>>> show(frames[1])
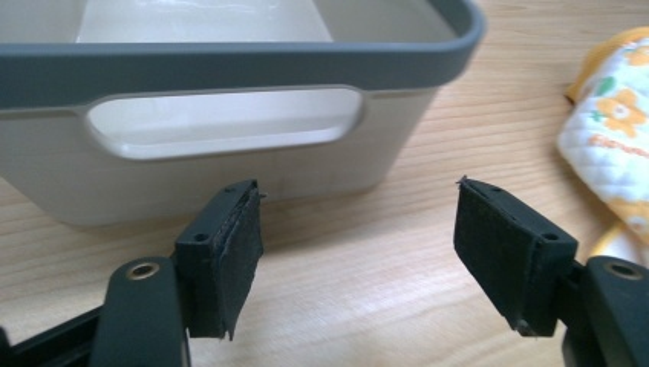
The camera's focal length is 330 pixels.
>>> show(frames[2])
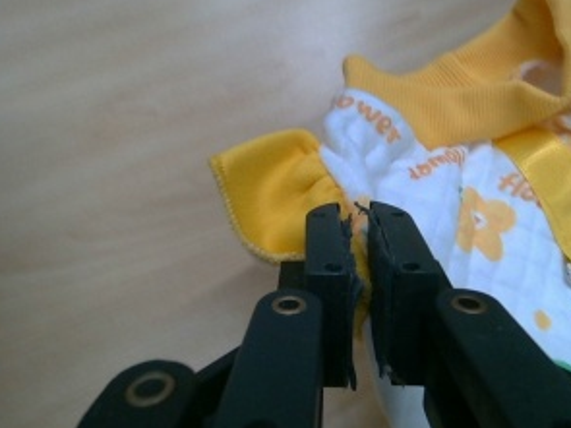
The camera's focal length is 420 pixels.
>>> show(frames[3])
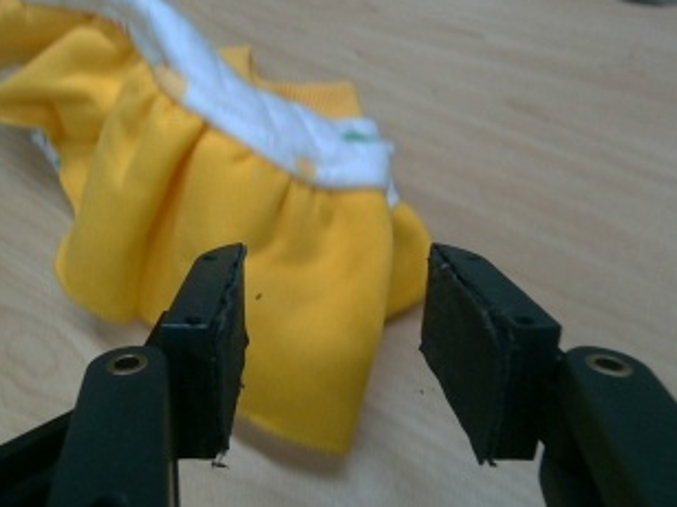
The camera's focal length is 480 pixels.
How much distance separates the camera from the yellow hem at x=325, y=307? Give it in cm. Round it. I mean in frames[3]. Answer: 14 cm
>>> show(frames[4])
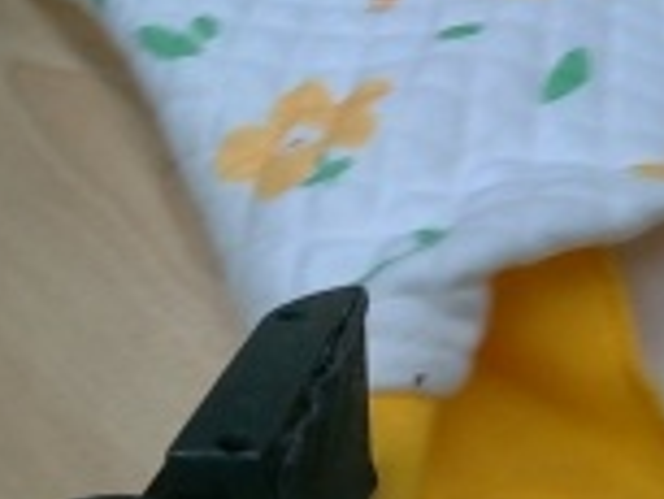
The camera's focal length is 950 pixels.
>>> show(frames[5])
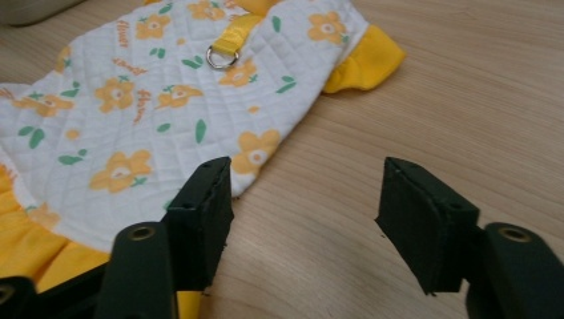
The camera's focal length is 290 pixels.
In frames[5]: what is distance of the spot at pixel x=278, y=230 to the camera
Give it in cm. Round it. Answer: 14 cm
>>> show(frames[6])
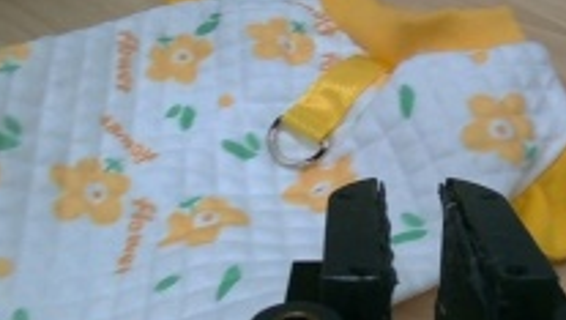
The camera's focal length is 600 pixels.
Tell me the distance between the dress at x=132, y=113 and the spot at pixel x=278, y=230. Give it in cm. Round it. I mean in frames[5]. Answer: 12 cm
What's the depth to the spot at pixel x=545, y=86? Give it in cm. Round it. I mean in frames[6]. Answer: 21 cm
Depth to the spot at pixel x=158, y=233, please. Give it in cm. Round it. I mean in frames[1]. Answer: 15 cm
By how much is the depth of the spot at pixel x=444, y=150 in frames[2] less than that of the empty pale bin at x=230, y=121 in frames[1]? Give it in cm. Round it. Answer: 5 cm
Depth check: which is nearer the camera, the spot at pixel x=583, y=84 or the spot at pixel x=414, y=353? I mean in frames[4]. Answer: the spot at pixel x=414, y=353
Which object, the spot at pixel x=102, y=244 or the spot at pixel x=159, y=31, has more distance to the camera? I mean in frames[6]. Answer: the spot at pixel x=159, y=31
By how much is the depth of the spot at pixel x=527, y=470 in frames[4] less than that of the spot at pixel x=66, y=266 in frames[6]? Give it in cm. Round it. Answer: 8 cm
